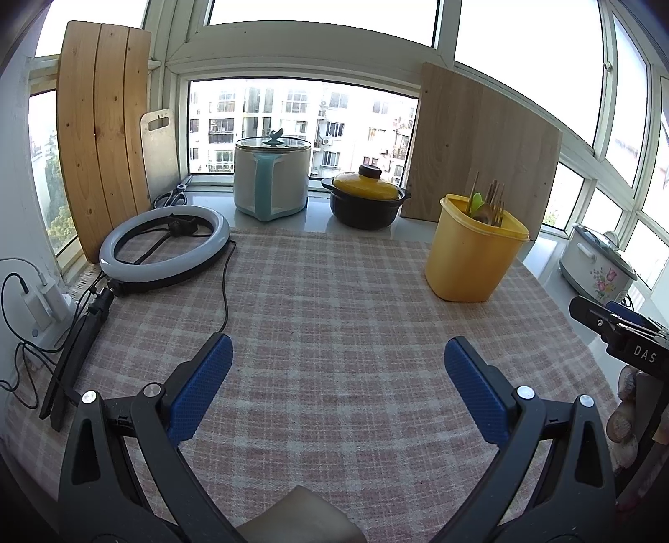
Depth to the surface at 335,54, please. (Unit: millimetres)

Estimated at 455 millimetres.

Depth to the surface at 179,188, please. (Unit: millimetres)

Estimated at 564 millimetres.

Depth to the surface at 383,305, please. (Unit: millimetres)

Estimated at 355 millimetres.

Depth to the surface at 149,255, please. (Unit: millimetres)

Estimated at 346 millimetres.

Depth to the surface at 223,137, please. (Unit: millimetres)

Estimated at 609 millimetres.

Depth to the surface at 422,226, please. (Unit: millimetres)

Estimated at 619 millimetres.

